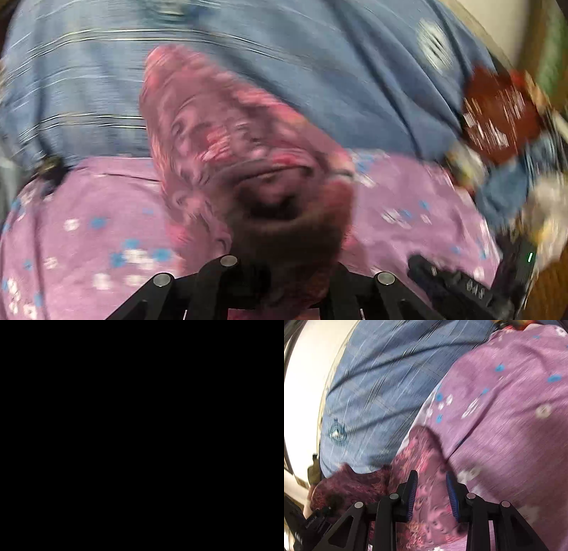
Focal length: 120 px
Check if the point at (457, 468) is closer to camera than the purple flowered bedsheet near (514, 429).
(A) Yes
(B) No
B
Find the depth of the point at (398, 372).
(A) 11 in
(B) 42 in
(C) 17 in
(D) 27 in
A
Does the point at (441, 441) appear deeper in the image than the point at (335, 449)?
(A) No
(B) Yes
A
How far away does the point at (353, 511) sit from the point where this was shot?
(A) 3 in
(B) 1 in
(C) 2 in
C
